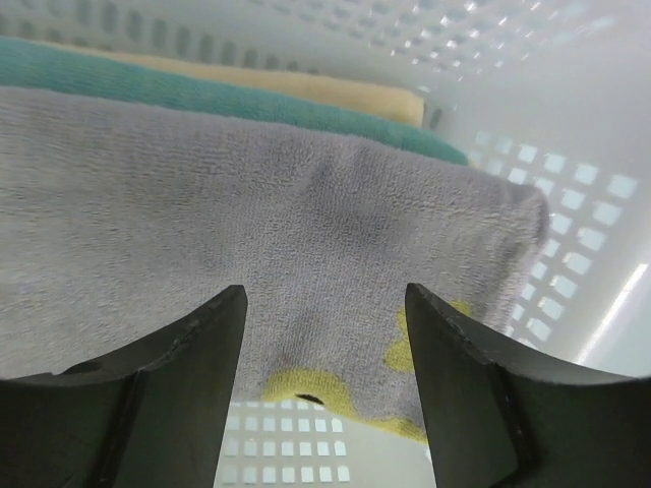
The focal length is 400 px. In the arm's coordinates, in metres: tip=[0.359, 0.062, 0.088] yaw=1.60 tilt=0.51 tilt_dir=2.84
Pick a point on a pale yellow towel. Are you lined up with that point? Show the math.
Pale yellow towel: at (336, 97)
Spot straight below the gripper: (317, 276)
Offset right in the picture ~ 0.015 m
Offset up in the picture ~ 0.068 m
Picture right, in the arm's axes = (cos(yaw), sin(yaw)) = (cos(1.60), sin(1.60)) = (-0.029, 1.000)
Picture up, in the arm's axes = (-sin(yaw), cos(yaw)) = (-1.000, -0.029)
Move = offset right * picture right + offset up * picture up = 0.015 * (-0.029, 1.000) + 0.068 * (-1.000, -0.029) = (-0.068, 0.013) m
New position = tip + move = (0.359, 0.062) + (-0.068, 0.013) = (0.291, 0.075) m
Length of the move = sqrt((-0.068)**2 + 0.013**2) = 0.069 m
Lined up (within 0.02 m)? 0.069 >= 0.02, so no
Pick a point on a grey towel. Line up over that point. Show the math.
Grey towel: at (254, 214)
Spot straight below the gripper: (317, 276)
Offset right in the picture ~ -0.023 m
Offset up in the picture ~ 0.029 m
Picture right, in the arm's axes = (cos(yaw), sin(yaw)) = (cos(1.60), sin(1.60)) = (-0.029, 1.000)
Picture up, in the arm's axes = (-sin(yaw), cos(yaw)) = (-1.000, -0.029)
Move = offset right * picture right + offset up * picture up = -0.023 * (-0.029, 1.000) + 0.029 * (-1.000, -0.029) = (-0.028, -0.024) m
New position = tip + move = (0.359, 0.062) + (-0.028, -0.024) = (0.331, 0.038) m
Length of the move = sqrt((-0.028)**2 + (-0.024)**2) = 0.037 m
Already lined up (within 0.02 m)? 0.037 >= 0.02, so no
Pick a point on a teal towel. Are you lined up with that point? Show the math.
Teal towel: at (204, 97)
Spot straight below the gripper: (317, 276)
Offset right in the picture ~ -0.038 m
Offset up in the picture ~ 0.069 m
Picture right, in the arm's axes = (cos(yaw), sin(yaw)) = (cos(1.60), sin(1.60)) = (-0.029, 1.000)
Picture up, in the arm's axes = (-sin(yaw), cos(yaw)) = (-1.000, -0.029)
Move = offset right * picture right + offset up * picture up = -0.038 * (-0.029, 1.000) + 0.069 * (-1.000, -0.029) = (-0.068, -0.040) m
New position = tip + move = (0.359, 0.062) + (-0.068, -0.040) = (0.291, 0.022) m
Length of the move = sqrt((-0.068)**2 + (-0.040)**2) = 0.079 m
Lined up (within 0.02 m)? 0.079 >= 0.02, so no
